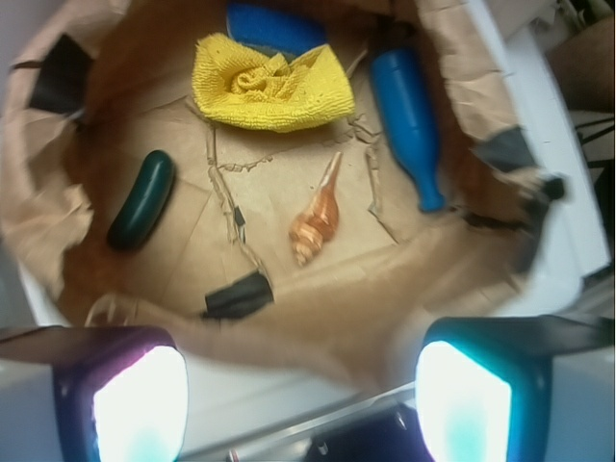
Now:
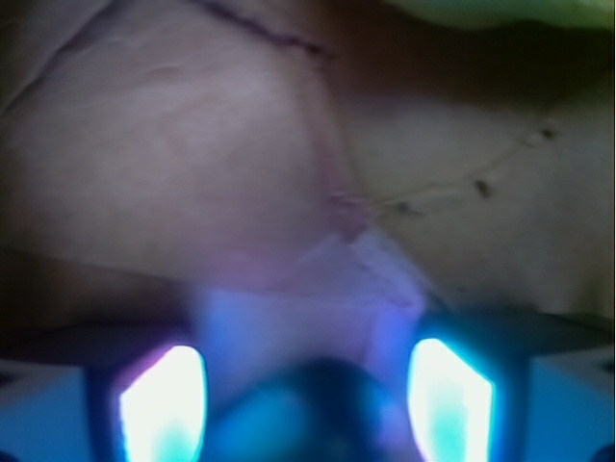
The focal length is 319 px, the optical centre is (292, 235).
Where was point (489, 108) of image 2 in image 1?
[252, 149]
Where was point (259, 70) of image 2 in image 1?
[199, 126]
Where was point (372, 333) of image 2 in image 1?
[209, 200]
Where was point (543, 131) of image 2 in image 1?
[266, 158]
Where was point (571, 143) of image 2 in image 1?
[274, 163]
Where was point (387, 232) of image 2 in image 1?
[220, 173]
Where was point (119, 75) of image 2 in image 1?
[166, 117]
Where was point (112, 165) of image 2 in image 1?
[156, 137]
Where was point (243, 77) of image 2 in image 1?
[195, 127]
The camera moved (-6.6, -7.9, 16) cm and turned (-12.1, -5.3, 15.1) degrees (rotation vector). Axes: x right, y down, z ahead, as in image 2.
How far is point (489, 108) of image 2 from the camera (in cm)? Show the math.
Match in image 1: (252, 149)
Lens distortion: too large to triangulate
Estimated depth ~ 5.5 cm
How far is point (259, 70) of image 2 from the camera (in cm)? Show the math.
Match in image 1: (199, 126)
Lens distortion: small
Corrected for the turn = (199, 126) rotated by (12.1, 5.3, -15.1) degrees = (187, 76)
Shift in x = 187 - 259 = -72 px
Pixels from centre = 187 - 292 = -105 px
Depth = (focal length * move right - pixels from centre * move ahead) / shift = (319 * (-6.6) - (-105) * 16) / (-72) = (-2105.4 - (-1680)) / (-72) = -425.4 / (-72) = 5.9 cm
